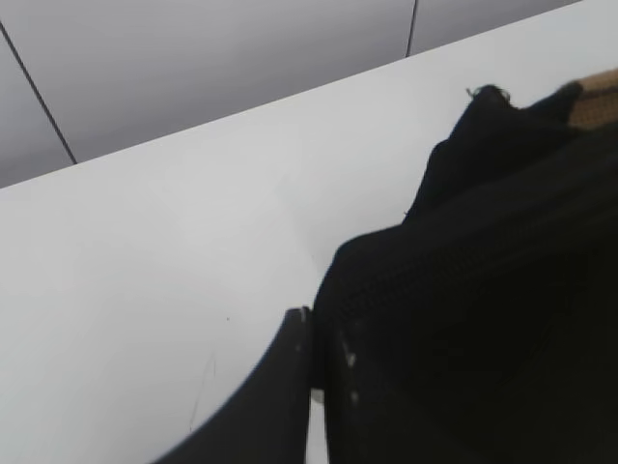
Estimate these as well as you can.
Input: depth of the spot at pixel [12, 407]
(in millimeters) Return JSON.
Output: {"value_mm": 294}
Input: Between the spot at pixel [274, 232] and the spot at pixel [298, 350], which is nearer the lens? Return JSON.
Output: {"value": "spot at pixel [298, 350]"}
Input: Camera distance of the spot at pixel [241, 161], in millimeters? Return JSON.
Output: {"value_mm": 416}
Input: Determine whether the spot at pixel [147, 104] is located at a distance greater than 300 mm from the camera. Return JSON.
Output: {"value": true}
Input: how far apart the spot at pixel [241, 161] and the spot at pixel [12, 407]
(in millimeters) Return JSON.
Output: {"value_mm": 240}
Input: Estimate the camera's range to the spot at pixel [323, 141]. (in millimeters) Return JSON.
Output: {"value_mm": 423}
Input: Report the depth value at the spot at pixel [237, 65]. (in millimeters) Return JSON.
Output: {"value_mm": 497}
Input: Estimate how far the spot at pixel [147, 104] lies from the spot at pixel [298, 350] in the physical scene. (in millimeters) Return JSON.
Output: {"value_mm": 453}
